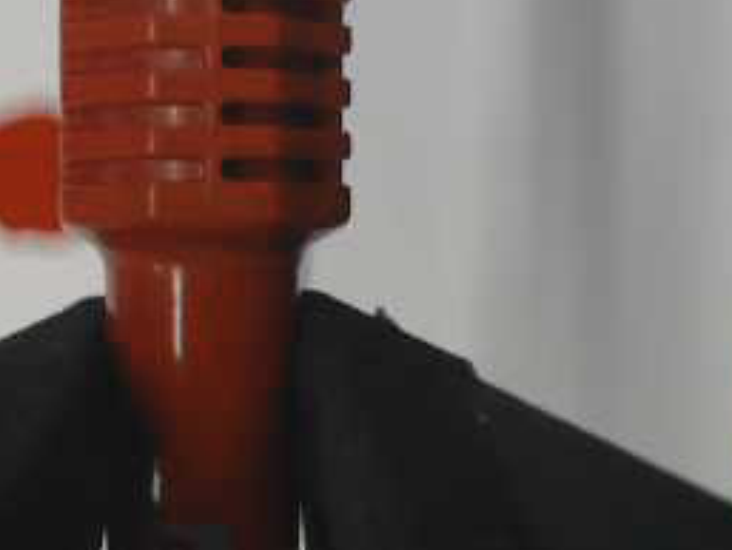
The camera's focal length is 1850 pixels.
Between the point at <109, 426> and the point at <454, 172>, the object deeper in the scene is the point at <454, 172>.
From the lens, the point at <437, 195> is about 260 mm away.
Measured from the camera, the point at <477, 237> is 263 mm away.
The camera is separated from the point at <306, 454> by 149 mm.
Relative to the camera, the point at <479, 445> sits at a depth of 109 mm.
